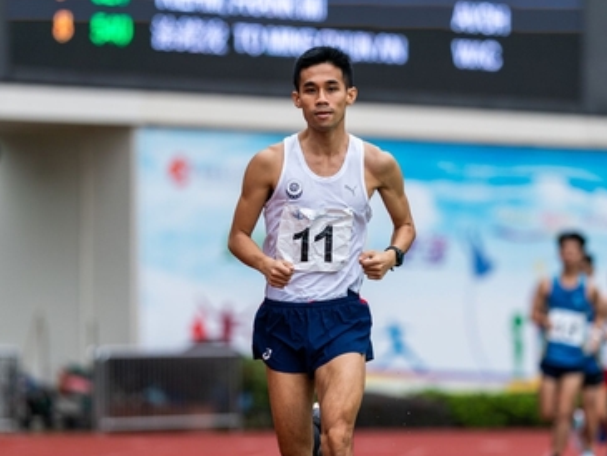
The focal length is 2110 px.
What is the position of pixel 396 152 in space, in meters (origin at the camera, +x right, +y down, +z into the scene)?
(1.35, -1.10, 30.51)

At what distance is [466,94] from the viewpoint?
96.5ft

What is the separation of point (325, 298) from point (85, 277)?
71.1 feet

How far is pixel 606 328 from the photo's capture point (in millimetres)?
19162

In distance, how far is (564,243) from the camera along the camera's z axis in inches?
686

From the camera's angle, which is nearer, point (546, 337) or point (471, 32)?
point (546, 337)

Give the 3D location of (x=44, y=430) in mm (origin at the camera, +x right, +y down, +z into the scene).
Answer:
(-3452, 2688, 28013)

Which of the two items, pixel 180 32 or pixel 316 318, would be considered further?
pixel 180 32

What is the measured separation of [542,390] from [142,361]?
11.2 metres

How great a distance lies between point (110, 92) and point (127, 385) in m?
3.85

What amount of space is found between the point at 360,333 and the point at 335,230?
452 millimetres

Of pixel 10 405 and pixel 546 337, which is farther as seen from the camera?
pixel 10 405

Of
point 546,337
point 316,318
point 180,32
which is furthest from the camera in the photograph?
point 180,32

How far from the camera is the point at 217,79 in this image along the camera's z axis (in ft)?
91.4

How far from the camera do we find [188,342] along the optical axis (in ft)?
96.6

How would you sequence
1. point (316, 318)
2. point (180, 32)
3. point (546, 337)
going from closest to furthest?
1. point (316, 318)
2. point (546, 337)
3. point (180, 32)

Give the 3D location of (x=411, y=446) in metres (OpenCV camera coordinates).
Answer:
(1.29, 2.61, 25.11)

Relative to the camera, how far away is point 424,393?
100ft

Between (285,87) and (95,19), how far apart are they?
298 cm

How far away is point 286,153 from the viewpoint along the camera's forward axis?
29.4 feet

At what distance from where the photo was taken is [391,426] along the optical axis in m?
29.6

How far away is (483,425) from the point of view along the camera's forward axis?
3059cm

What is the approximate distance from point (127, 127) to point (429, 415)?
6.03 m
